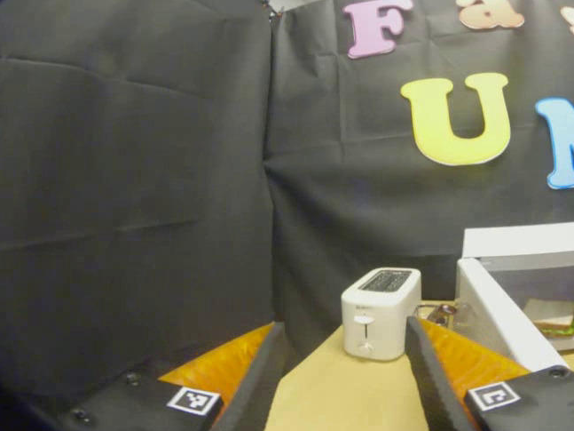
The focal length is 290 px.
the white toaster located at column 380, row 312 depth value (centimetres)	49.4
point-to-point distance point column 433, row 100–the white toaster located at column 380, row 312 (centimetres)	73.8
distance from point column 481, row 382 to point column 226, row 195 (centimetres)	86.1
